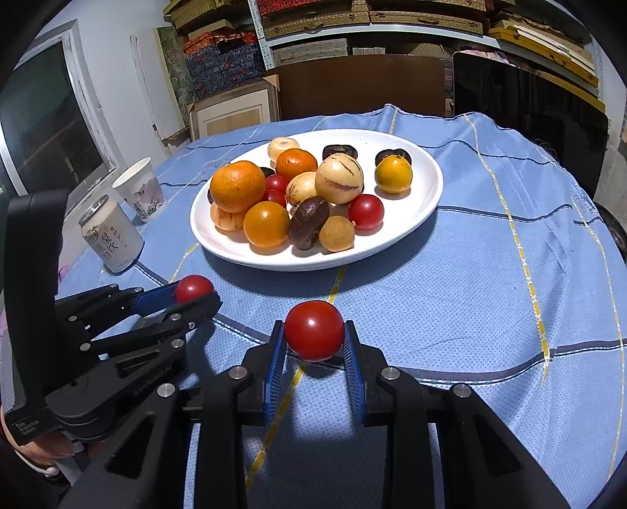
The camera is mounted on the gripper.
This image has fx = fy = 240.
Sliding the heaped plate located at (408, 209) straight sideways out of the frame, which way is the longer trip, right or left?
left

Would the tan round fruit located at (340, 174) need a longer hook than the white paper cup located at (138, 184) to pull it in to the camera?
no

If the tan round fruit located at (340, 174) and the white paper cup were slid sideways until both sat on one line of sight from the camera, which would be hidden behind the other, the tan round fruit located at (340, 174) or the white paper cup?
the white paper cup

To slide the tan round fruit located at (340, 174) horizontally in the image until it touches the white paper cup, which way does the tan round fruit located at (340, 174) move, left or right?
left

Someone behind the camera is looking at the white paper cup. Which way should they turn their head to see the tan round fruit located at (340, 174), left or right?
right

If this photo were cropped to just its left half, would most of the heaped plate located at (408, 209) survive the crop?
no

